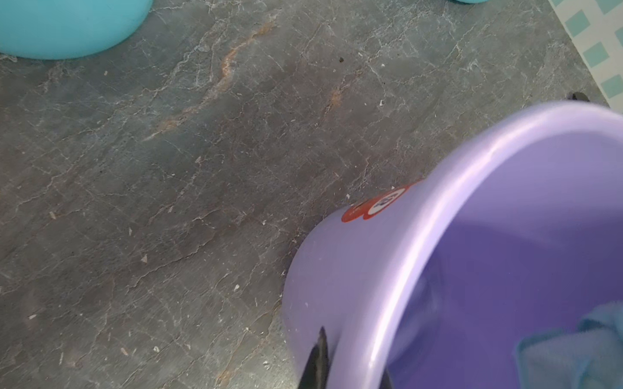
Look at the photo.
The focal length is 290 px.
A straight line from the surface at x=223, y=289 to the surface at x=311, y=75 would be 22 centimeters long.
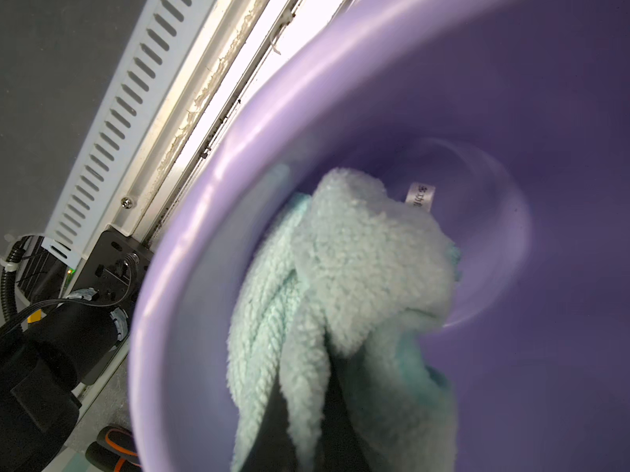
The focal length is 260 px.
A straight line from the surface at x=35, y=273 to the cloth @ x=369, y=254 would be 37 centimeters long.
